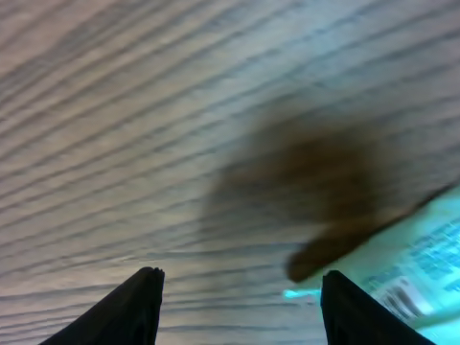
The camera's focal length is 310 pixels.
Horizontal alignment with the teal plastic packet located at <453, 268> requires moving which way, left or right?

right

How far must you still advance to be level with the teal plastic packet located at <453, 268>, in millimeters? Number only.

11

